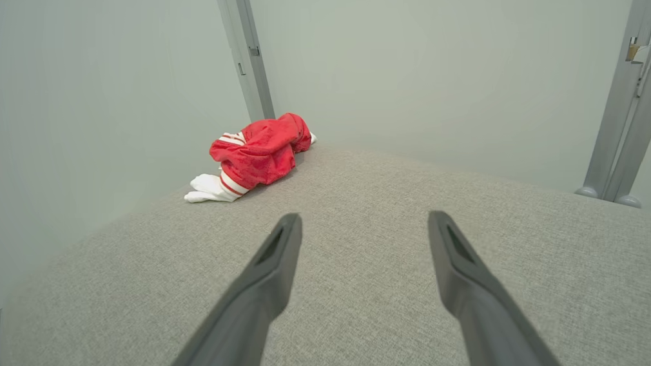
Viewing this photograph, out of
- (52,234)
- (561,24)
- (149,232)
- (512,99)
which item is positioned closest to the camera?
(149,232)

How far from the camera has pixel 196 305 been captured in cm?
27.4

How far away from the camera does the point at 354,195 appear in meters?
0.385

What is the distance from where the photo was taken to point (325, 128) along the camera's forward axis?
102.1cm

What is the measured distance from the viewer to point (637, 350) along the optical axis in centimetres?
16.6

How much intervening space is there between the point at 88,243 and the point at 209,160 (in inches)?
24.34

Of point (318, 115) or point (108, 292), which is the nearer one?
point (108, 292)

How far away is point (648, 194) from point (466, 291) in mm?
679

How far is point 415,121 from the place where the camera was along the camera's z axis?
775 mm

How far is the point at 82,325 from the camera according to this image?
28.9 centimetres

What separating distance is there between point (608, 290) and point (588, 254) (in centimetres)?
4.2

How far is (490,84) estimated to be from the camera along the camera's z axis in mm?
617

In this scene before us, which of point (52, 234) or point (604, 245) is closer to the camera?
point (604, 245)

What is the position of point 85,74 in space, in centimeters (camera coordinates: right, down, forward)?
(-54.4, -24.6, 75.5)

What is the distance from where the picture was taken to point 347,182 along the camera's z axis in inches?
16.50

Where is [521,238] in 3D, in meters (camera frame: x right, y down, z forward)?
(0.178, 0.050, 0.272)

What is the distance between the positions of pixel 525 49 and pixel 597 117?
17.4 centimetres

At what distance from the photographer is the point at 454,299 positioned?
0.079 m

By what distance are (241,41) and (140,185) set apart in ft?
1.691

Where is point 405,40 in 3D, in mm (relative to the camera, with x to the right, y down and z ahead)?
(180, -319, 710)

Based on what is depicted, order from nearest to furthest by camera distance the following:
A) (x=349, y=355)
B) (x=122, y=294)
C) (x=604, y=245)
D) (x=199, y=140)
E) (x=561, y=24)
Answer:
(x=349, y=355), (x=604, y=245), (x=122, y=294), (x=561, y=24), (x=199, y=140)

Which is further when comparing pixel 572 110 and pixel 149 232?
pixel 572 110

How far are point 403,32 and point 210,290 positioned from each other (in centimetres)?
66.2
